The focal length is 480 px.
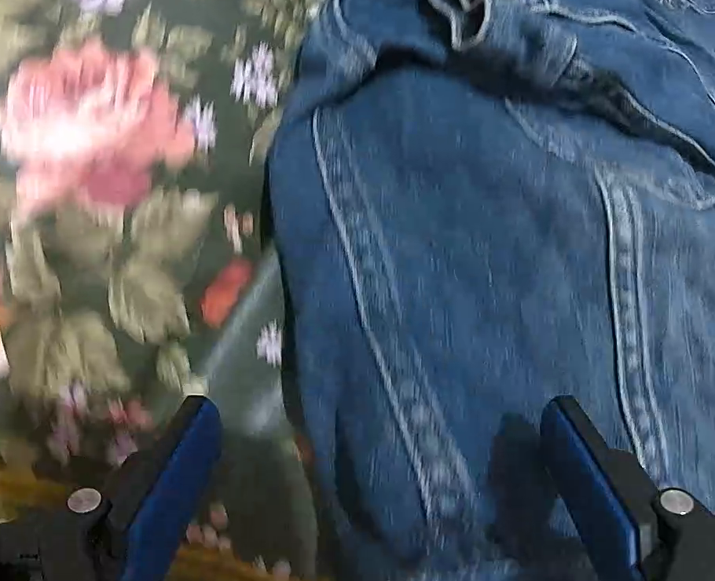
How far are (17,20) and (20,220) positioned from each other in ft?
0.232

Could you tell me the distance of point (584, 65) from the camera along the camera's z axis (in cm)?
17.4

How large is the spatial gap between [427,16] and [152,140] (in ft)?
0.393

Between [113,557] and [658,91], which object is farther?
[658,91]

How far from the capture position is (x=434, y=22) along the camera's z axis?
0.174 metres

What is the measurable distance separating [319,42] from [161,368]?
4.90 inches

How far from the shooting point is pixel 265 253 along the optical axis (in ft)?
0.503

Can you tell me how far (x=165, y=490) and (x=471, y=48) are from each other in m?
0.173

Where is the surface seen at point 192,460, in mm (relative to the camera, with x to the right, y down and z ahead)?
(-35, 35, 92)

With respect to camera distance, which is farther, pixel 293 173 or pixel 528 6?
pixel 528 6

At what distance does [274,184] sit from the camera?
15.4 cm

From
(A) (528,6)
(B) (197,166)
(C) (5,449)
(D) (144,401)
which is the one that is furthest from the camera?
(A) (528,6)

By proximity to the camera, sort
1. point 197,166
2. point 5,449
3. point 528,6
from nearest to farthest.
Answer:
point 5,449, point 197,166, point 528,6

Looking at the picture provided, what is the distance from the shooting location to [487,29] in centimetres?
16.1

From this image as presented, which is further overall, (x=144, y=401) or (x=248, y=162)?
(x=248, y=162)

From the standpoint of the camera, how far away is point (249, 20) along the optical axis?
17.0 cm

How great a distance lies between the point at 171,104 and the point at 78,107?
3.2 centimetres

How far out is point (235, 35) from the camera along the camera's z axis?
16.4 cm

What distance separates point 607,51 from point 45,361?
0.254 metres

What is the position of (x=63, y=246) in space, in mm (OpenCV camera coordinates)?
(-85, -12, 120)

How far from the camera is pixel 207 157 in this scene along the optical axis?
149mm

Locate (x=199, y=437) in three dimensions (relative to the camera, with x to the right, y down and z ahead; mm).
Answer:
(-34, 32, 97)

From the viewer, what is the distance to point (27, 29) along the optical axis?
0.113 m
